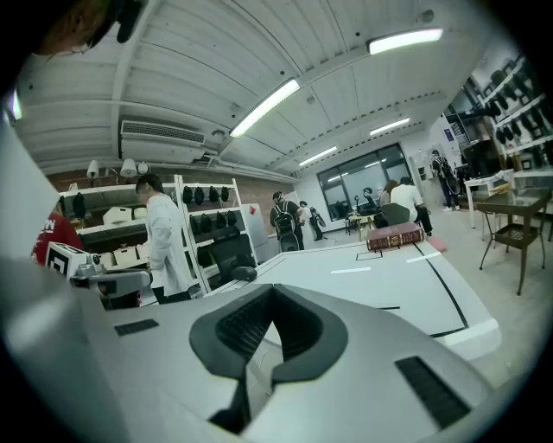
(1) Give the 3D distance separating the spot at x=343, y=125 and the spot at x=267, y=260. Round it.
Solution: 12 ft
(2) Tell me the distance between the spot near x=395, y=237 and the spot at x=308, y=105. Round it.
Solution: 9 ft
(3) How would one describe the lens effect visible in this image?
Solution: Wide-angle fisheye distortion with dark corners.
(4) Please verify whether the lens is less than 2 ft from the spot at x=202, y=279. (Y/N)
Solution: N
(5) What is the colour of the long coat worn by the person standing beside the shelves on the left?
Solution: The long coat is white.
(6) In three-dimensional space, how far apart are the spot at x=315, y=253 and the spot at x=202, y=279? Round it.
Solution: 5 ft
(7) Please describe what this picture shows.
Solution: The picture shows a wide-angle view over a dark gripper towards a white table with a red box on it, in a room with shelves, ceiling lights and several people.
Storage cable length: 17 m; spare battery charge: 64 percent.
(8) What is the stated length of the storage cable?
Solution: 17 m.
